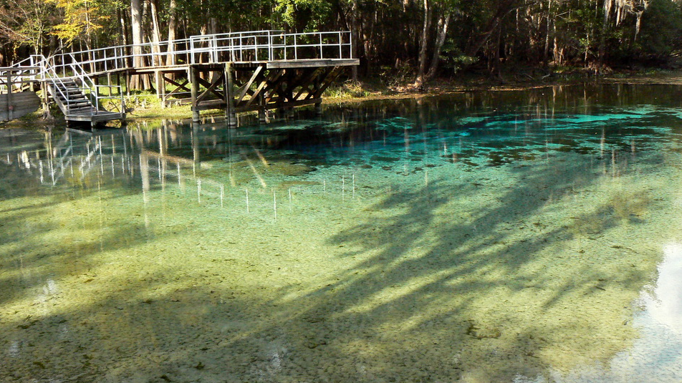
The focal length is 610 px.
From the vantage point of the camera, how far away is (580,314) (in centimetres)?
535

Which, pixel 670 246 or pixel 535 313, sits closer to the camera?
pixel 535 313

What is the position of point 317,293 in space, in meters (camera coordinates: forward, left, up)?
(5.96, 0.23, -0.99)

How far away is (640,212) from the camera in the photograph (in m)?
8.51

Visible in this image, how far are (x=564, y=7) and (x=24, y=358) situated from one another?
4661 cm

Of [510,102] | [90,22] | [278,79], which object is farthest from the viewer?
[90,22]

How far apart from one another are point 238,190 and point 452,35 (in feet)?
105

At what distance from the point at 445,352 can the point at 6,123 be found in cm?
2157

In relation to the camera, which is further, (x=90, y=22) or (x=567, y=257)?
(x=90, y=22)

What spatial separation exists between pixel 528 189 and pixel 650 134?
784 centimetres

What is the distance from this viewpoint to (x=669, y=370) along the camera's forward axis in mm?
4438

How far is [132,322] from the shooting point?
5.40 metres

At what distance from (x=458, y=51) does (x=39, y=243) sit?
3242 centimetres

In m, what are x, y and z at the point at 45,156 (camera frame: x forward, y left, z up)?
(14.74, 7.08, 0.84)

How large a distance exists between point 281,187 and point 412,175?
2.58m

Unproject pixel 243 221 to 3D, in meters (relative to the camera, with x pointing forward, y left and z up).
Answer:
(8.51, 1.35, -0.42)

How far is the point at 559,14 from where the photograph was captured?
142ft

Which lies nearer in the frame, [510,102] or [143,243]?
[143,243]

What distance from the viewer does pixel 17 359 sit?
480cm

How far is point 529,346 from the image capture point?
4792 millimetres

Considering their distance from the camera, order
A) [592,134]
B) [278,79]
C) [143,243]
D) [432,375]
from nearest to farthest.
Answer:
1. [432,375]
2. [143,243]
3. [592,134]
4. [278,79]

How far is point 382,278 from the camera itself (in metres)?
6.29

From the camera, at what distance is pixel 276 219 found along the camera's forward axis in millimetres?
8595
